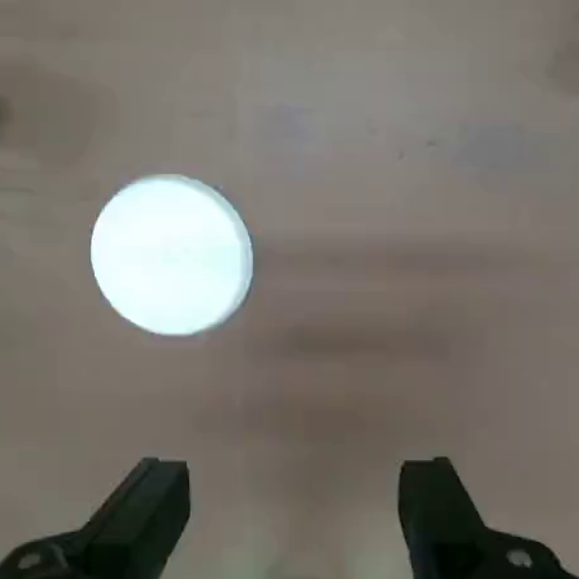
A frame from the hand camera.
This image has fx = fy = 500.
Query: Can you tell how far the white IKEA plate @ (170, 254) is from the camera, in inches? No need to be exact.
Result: 21 inches, roughly.
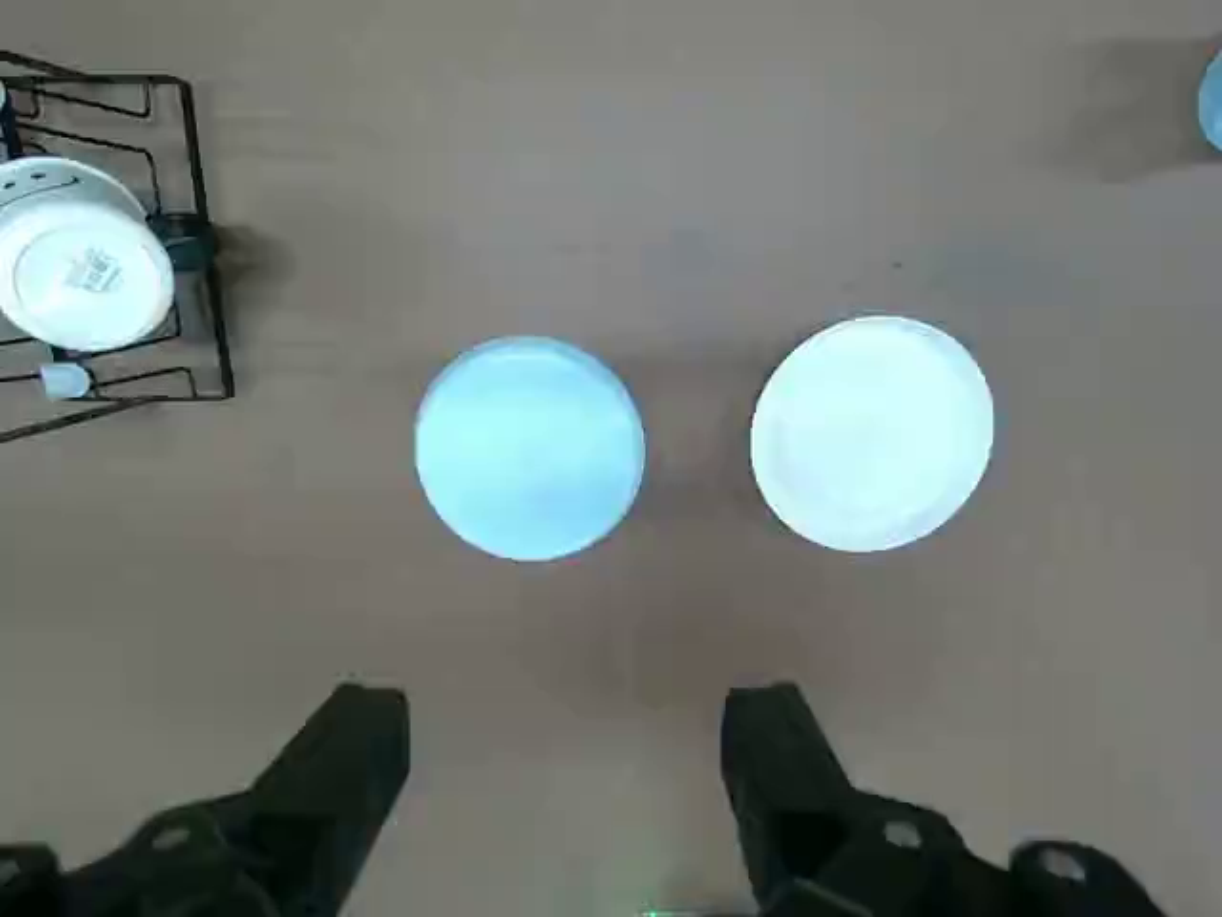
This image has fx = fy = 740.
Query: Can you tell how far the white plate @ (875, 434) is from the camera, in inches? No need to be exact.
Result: 23 inches, roughly.
